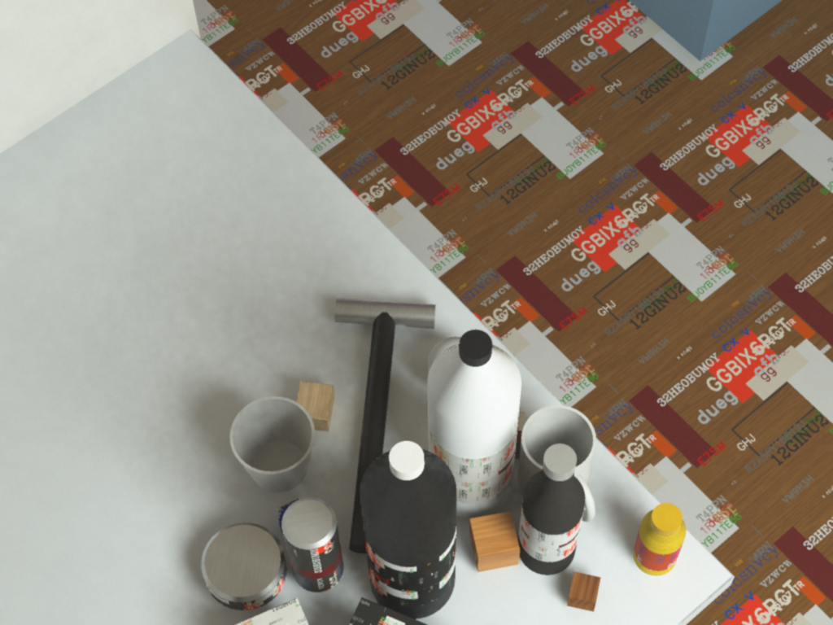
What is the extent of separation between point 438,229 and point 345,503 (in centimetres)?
108.8

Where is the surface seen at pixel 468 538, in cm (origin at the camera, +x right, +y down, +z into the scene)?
(5.5, 23.5, 172.3)

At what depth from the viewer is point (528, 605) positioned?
1.687m

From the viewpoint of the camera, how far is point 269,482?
5.600ft

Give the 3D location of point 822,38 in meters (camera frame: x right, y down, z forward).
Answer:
(0.723, -0.487, 2.948)

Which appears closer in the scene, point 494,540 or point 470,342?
point 470,342

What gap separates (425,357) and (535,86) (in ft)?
3.898

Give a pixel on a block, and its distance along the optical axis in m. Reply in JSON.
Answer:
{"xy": [317, 403], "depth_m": 1.765}

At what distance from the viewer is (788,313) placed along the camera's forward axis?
268.5cm

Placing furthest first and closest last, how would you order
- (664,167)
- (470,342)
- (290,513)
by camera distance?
(664,167)
(290,513)
(470,342)

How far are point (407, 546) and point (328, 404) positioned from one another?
30.2 centimetres

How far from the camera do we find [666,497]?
253.6 centimetres

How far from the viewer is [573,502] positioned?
1569 mm

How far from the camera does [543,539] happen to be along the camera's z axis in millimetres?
1617

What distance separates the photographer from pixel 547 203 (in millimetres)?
2792

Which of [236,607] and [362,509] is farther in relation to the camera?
[236,607]

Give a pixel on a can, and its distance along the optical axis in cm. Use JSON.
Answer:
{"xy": [313, 544], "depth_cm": 158.1}

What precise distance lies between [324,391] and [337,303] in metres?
0.110

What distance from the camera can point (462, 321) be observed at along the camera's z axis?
6.052 ft
